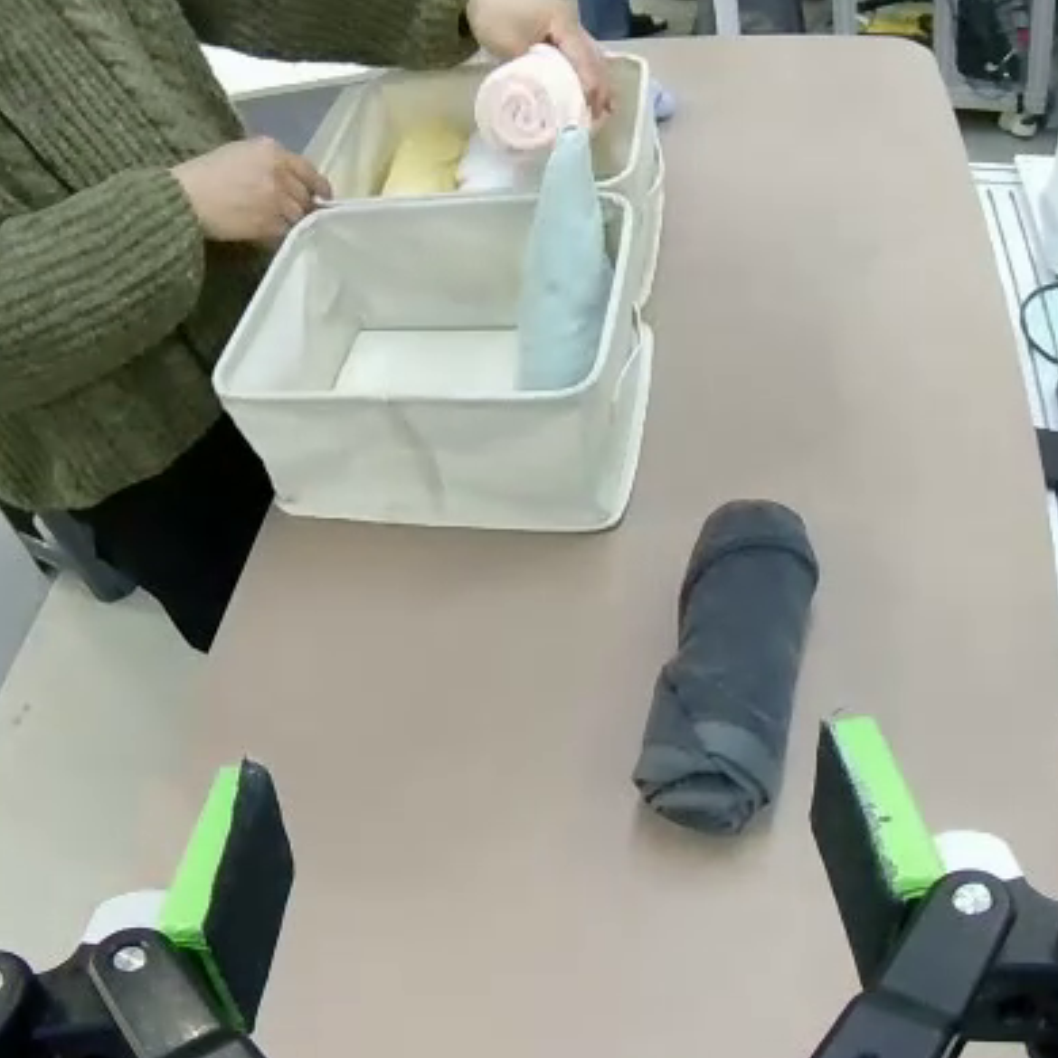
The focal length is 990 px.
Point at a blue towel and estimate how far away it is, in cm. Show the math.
Location: (565, 283)
Edges: (526, 255), (609, 267)
Span in the image = sqrt((609 - 526)^2 + (267 - 255)^2) = 84 px
Real span ≈ 6.0 cm
Depth = focal length * real span / span in the image = 990 * 6.0 / 84 = 70.7 cm
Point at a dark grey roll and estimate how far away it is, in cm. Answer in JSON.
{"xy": [709, 766], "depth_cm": 49.1}
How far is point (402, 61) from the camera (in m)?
0.86
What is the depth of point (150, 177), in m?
0.63
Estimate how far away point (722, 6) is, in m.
2.34
